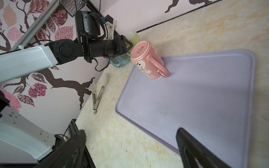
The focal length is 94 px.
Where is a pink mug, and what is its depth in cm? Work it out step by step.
Position in the image: (146, 62)
Edge pixels: (135, 44), (158, 77)
Size in pixels = √((158 − 135)² + (77 − 44)²) = 40 px
Real size ≈ 14.3 cm
Depth = focal length × real size ÷ size in pixels = 94 × 14.3 ÷ 40 = 33.6 cm
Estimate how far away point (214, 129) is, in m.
0.202
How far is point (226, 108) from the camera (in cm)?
20.5
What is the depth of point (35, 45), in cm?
56.1
